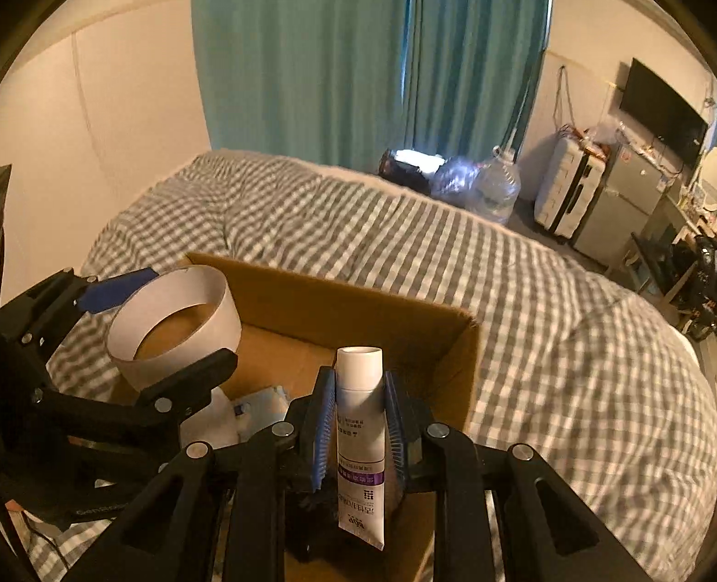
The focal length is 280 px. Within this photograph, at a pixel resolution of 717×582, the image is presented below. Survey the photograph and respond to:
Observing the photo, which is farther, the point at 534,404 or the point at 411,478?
the point at 534,404

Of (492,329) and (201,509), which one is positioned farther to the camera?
(492,329)

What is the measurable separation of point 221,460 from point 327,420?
3.7cm

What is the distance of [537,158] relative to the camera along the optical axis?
1.266 meters

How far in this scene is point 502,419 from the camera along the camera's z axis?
202 millimetres

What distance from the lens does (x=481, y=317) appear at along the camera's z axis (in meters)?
0.271

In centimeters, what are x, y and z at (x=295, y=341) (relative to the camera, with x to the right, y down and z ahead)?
(-6.0, 4.7, 25.9)

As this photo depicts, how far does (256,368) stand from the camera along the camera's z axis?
0.241 meters

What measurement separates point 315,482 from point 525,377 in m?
0.233

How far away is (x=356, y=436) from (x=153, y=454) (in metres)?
0.087

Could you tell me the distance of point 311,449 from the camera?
0.219ft

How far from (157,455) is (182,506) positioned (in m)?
0.057

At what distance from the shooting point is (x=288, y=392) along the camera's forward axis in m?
0.227

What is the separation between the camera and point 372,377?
0.355 feet

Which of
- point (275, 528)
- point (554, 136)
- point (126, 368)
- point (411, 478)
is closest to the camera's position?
point (275, 528)

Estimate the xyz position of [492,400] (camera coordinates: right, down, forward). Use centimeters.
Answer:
(12.0, 9.7, 21.6)

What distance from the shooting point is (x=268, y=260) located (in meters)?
0.341

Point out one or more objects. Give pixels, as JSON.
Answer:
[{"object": "suitcase", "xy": [568, 197]}, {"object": "grey checked duvet", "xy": [543, 293]}, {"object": "purple band", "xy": [361, 478]}]
